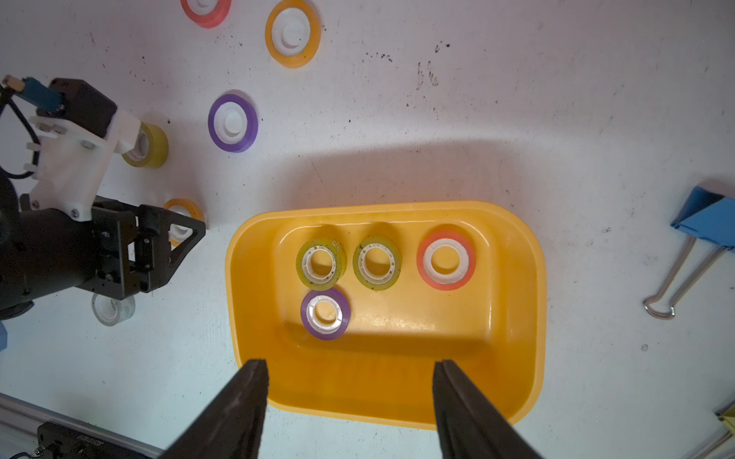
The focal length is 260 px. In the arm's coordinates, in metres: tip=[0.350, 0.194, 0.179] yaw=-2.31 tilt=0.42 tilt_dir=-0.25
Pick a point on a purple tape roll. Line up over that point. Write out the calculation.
Purple tape roll: at (243, 140)
Going straight down, the gripper lands at: (391, 272)
Error right in the image: about -0.155 m
Error up in the image: about 0.118 m
Image right, in the arm's axes = (cos(yaw), sin(yaw)) = (cos(-2.31), sin(-2.31)) = (-0.674, -0.739)
Image up, in the arm's axes = (-sin(yaw), cos(yaw)) = (0.739, -0.674)
Move = error right * image right + error up * image up = -0.155 * (-0.674, -0.739) + 0.118 * (0.739, -0.674) = (0.192, 0.035) m
Goal = tip + move = (0.350, 0.194) + (0.192, 0.035) = (0.542, 0.229) m
Distance to move = sqrt(0.192^2 + 0.035^2) = 0.195 m
Lined up before moving (within 0.02 m)? 0.195 >= 0.02, so no
